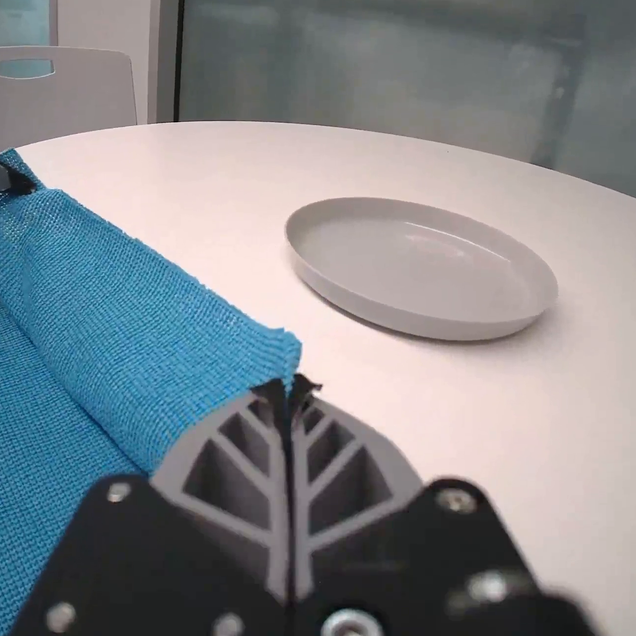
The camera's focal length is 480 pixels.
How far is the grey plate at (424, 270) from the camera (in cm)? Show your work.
Physical size ≈ 17.6 cm
Edges: (286, 234), (551, 305)
Size in the image = √((551 − 286)² + (305 − 234)²) = 274 px
Distance = focal length × physical size ÷ size in the image = 480 × 17.6 ÷ 274 = 30.8 cm
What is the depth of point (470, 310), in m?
0.292
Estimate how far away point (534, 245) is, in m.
0.417
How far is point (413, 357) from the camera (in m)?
0.248
